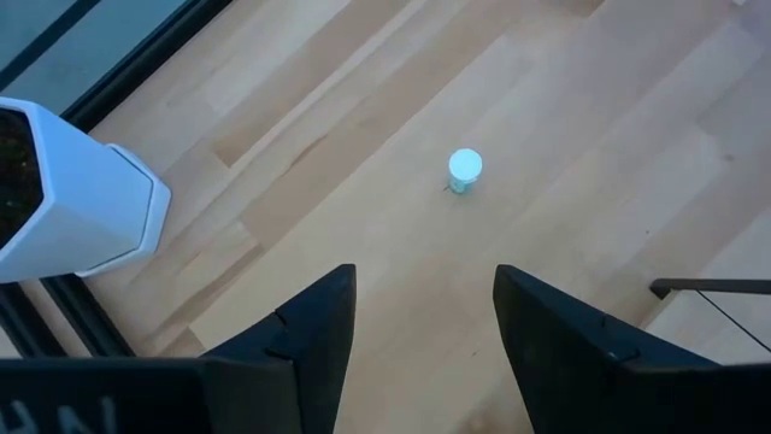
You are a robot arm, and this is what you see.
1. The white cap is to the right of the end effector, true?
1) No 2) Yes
2)
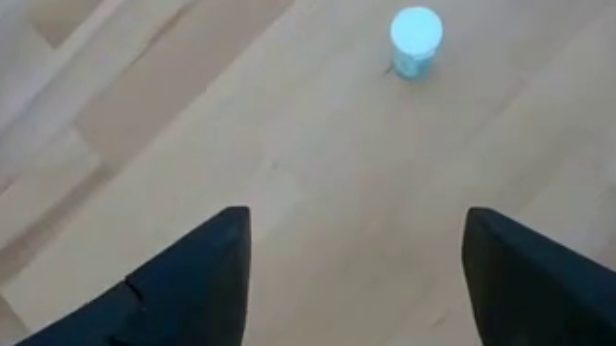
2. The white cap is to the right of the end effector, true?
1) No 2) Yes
2)
